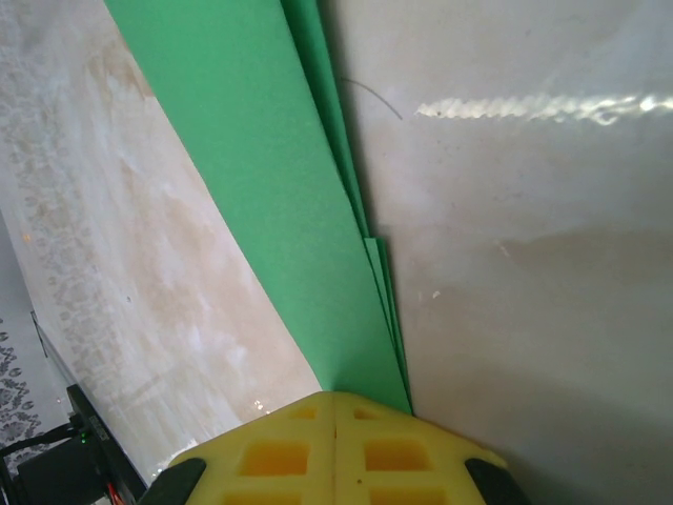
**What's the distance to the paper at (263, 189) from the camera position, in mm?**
81 mm or so.

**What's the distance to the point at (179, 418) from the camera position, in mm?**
190 mm or so.

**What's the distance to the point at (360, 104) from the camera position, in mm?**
65 mm or so.

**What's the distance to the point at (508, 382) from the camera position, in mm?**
60 mm or so.

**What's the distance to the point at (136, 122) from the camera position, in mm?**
129 mm or so.

